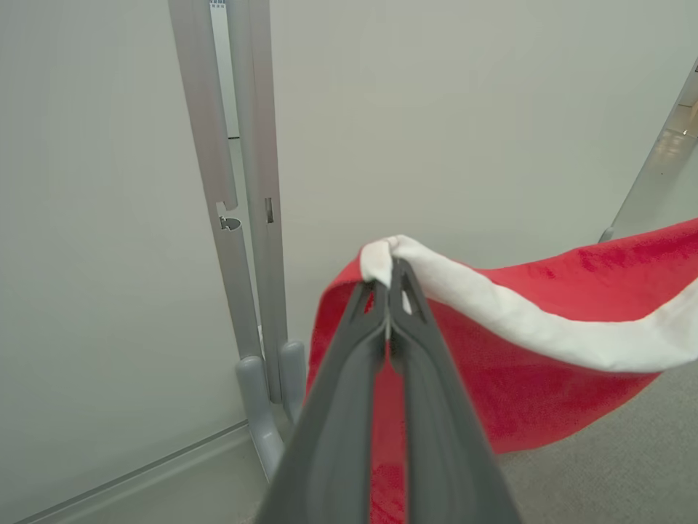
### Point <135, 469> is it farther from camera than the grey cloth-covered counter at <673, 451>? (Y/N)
Y

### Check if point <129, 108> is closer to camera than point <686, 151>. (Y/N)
Y

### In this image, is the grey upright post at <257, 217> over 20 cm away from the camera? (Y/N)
Y

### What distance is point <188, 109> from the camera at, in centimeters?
About 34.0 cm

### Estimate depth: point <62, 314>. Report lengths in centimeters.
About 39.5 cm

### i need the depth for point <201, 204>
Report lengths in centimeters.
About 39.9 cm

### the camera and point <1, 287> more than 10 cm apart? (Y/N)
Y

